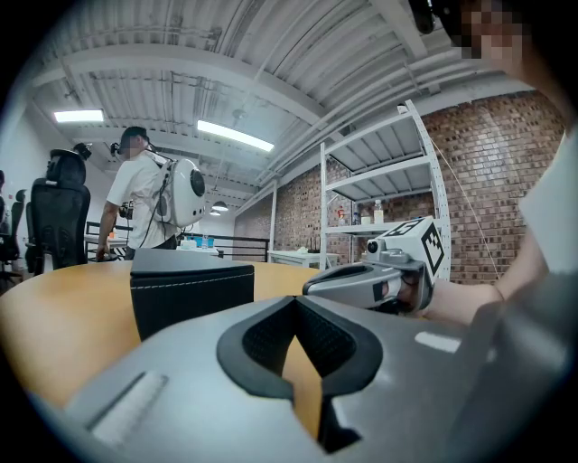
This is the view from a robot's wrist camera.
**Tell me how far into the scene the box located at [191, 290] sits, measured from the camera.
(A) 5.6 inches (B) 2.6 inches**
(A)

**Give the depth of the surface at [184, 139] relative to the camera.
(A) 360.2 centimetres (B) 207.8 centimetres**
(B)

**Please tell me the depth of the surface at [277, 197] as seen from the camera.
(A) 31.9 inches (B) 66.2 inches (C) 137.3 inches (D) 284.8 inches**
(C)

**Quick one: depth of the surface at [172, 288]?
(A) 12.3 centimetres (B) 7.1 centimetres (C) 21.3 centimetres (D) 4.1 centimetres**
(A)

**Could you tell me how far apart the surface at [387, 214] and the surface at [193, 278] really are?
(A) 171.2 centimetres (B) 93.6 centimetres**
(A)

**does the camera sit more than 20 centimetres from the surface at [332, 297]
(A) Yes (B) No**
(B)

